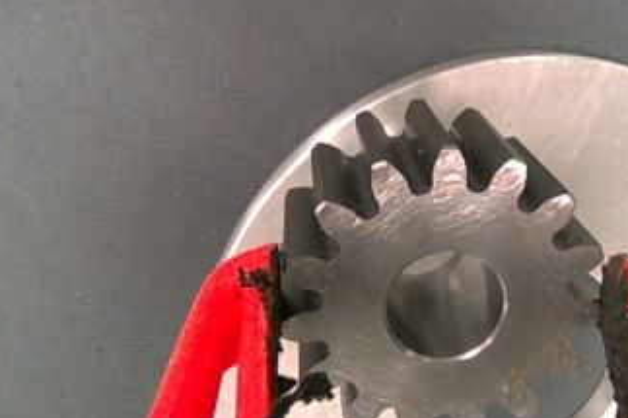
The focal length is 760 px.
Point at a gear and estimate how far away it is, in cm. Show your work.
Position in the image: (444, 300)
Endpoints: (285, 276), (592, 270)
Span in pixels = sqrt((592 - 285)**2 + (276 - 270)**2) = 307 px
Real span ~ 3.9 cm
Distance from the camera = focal length * real span / span in pixels = 760 * 3.9 / 307 = 9.7 cm
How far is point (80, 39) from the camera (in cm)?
14.4
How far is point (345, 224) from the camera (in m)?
0.092
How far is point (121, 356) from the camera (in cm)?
15.9
